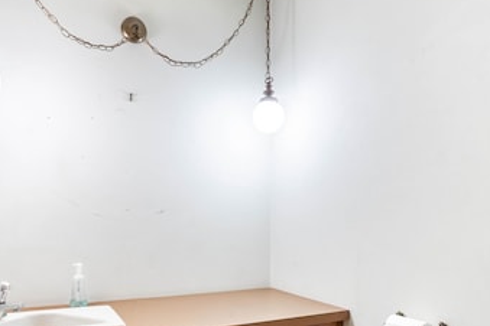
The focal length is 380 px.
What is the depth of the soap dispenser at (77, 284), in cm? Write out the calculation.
Edge pixels: (78, 262), (78, 306)
Actual size ≈ 20.4 cm
Size in pixels = 306 − 262 = 44 px
Distance = focal length × actual size / size in pixels = 380 × 20.4 / 44 = 176.2 cm
